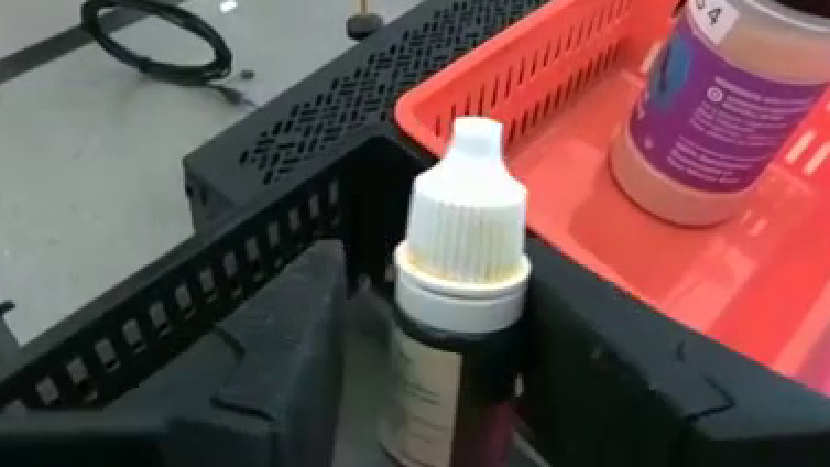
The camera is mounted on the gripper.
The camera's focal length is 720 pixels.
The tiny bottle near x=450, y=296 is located 2.0 centimetres from the end effector's fingertips.
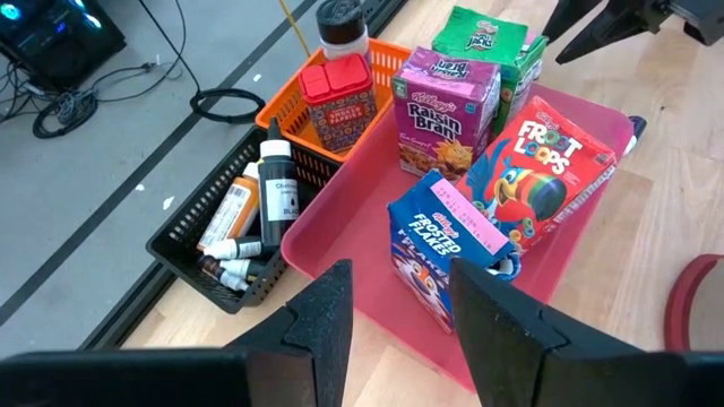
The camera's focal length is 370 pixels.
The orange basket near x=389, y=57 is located 33.5 centimetres from the end effector's fingertips.
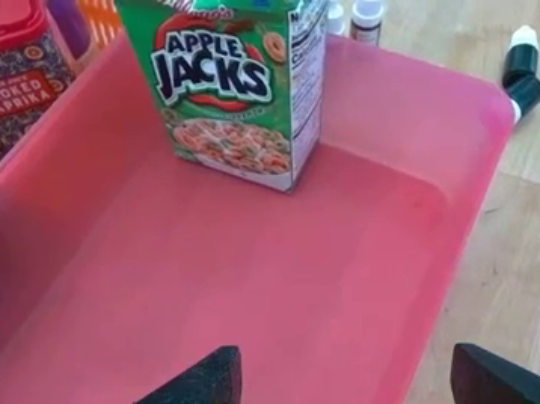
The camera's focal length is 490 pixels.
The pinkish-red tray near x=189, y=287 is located 15.2 centimetres from the end effector's fingertips.
